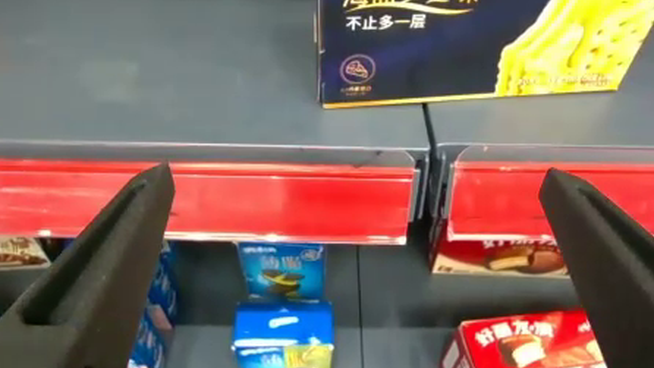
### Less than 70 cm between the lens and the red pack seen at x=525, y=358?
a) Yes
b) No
a

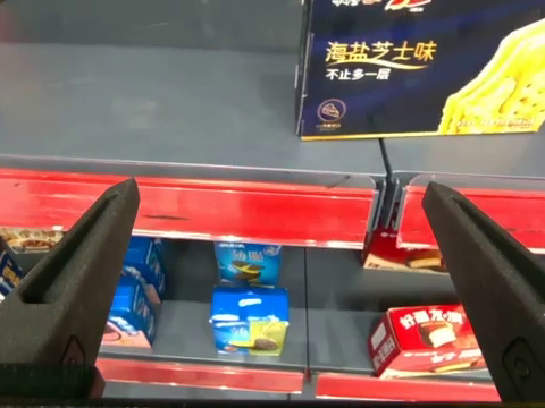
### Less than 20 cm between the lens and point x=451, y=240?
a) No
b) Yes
b

